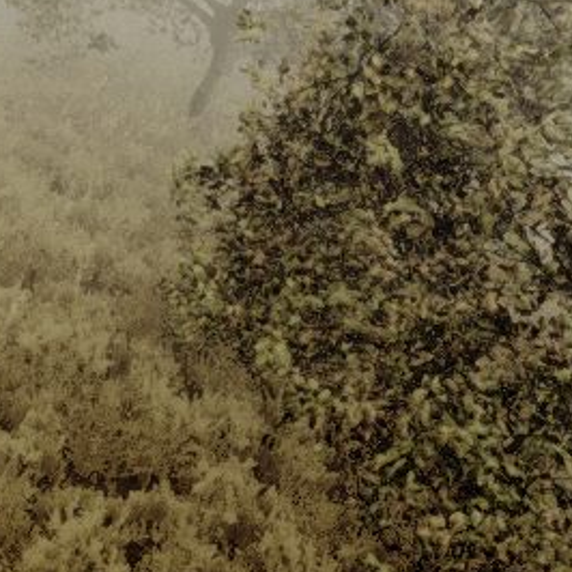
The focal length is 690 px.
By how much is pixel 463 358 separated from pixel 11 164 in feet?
20.9

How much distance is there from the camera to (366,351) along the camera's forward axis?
4.33 m

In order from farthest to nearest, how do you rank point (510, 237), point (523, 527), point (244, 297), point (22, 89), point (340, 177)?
point (22, 89) → point (244, 297) → point (340, 177) → point (523, 527) → point (510, 237)

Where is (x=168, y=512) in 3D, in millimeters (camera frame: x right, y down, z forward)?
(-752, 1452, 4969)

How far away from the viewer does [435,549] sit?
397cm

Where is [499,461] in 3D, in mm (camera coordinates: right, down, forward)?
(1354, 1060, 4422)

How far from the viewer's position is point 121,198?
864 cm

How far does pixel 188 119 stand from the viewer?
1157 centimetres

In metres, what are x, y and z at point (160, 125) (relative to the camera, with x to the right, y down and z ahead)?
(-1.95, -2.58, 10.76)

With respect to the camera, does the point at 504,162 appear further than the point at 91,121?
No

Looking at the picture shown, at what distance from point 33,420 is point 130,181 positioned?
15.7 ft

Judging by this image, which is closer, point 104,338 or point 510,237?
point 510,237

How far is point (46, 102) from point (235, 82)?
6.88 m

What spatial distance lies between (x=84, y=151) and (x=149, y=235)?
2.23 meters

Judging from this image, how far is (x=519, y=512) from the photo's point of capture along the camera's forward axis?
398cm

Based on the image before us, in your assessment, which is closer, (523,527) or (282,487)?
(523,527)

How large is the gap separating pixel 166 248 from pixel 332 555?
3896 millimetres

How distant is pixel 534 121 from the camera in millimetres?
3666

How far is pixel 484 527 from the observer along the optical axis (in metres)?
3.87

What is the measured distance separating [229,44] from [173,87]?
2261 mm

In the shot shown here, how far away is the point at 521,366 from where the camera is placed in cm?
366

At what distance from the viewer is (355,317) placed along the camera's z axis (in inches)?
168

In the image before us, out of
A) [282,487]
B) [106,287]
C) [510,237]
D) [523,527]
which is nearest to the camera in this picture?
[510,237]
